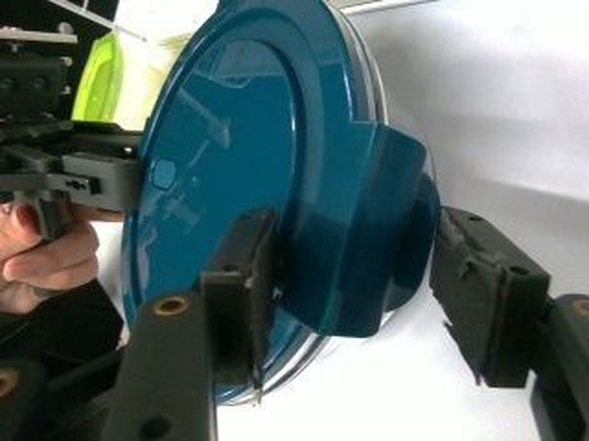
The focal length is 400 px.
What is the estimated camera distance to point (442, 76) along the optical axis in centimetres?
15.5

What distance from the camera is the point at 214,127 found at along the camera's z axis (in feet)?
0.49

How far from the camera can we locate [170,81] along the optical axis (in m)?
0.19

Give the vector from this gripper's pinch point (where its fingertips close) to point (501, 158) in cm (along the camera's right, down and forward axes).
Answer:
(5.5, -2.7, 2.0)

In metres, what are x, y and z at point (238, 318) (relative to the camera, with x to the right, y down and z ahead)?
(-0.010, 0.017, 0.069)

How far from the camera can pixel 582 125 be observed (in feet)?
0.38

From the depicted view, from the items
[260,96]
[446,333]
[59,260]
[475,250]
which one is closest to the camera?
[475,250]

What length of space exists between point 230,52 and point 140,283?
0.358ft

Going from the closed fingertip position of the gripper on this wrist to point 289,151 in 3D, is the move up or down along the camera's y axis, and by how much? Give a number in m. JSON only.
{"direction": "up", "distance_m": 0.023}

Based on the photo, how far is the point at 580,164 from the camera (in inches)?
4.47

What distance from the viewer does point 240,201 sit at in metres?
0.13

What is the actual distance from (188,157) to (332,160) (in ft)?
0.32

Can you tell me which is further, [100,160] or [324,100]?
[100,160]

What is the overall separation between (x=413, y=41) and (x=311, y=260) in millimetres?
130

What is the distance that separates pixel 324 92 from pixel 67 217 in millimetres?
246

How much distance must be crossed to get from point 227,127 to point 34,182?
12.2cm

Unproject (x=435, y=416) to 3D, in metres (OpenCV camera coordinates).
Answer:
(0.049, 0.068, 0.135)

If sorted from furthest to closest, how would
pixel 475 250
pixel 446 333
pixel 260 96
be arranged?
1. pixel 446 333
2. pixel 260 96
3. pixel 475 250

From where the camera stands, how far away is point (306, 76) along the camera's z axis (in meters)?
0.10

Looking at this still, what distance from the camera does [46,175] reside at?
19.8 centimetres

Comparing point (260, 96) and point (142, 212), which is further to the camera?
point (142, 212)

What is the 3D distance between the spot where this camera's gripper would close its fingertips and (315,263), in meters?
0.03

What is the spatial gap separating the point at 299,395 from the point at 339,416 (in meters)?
0.03

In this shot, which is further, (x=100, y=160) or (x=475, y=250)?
(x=100, y=160)

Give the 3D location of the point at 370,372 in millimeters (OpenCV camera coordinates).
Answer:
(31, 61, 158)

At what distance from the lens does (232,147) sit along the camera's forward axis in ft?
0.45

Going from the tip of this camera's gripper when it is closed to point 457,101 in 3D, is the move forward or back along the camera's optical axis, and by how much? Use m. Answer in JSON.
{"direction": "forward", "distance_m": 0.036}
